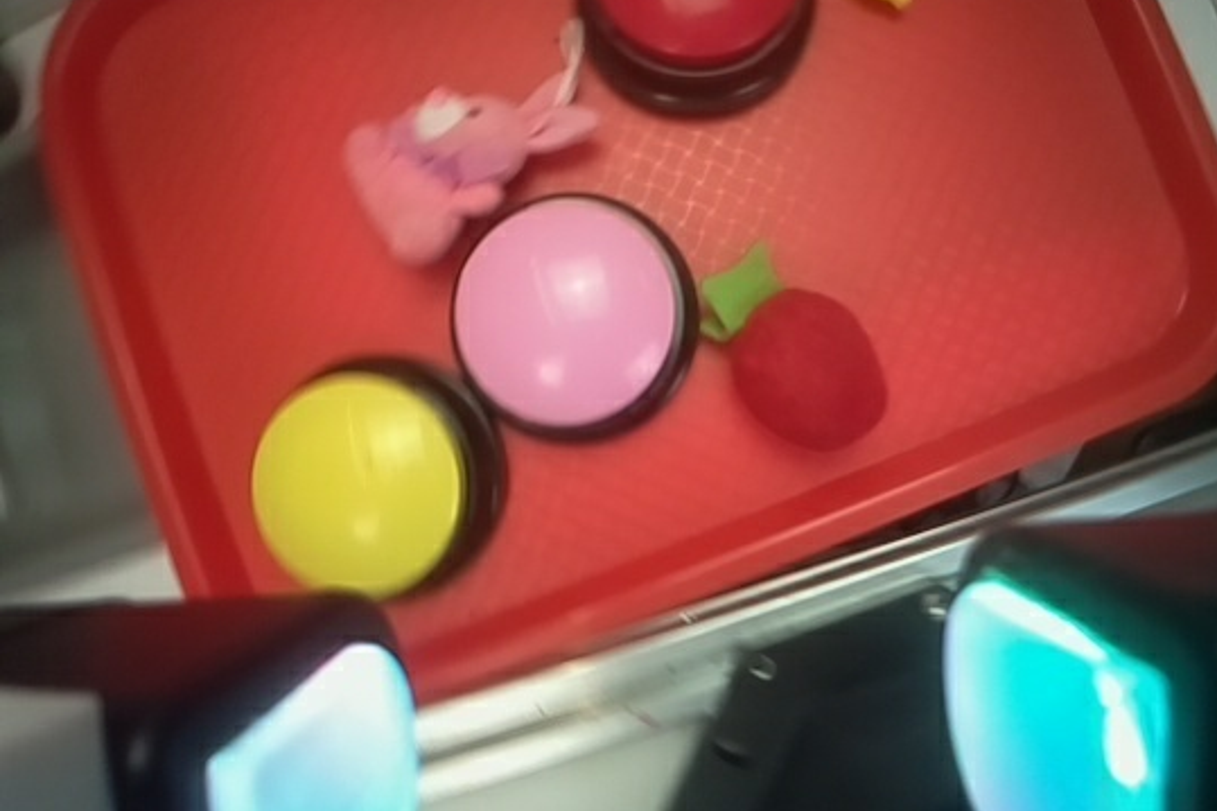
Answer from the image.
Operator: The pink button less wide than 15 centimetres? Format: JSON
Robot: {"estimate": true}
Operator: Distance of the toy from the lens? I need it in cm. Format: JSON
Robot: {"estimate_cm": 24.1}
